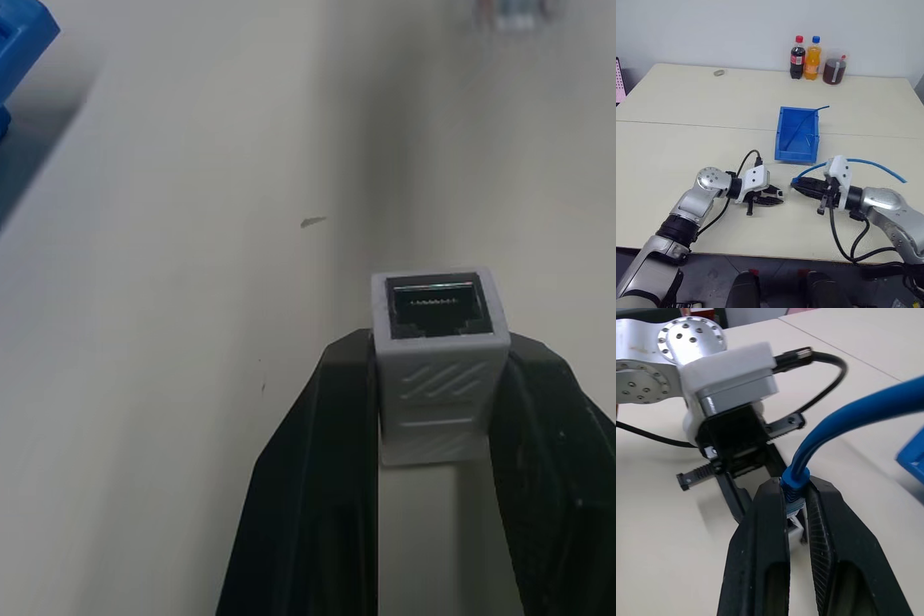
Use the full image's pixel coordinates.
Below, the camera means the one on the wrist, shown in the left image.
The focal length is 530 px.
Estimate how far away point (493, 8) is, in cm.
19.7
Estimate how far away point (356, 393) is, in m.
0.072
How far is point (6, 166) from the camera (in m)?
0.161
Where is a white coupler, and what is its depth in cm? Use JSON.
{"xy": [441, 325], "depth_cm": 8.5}
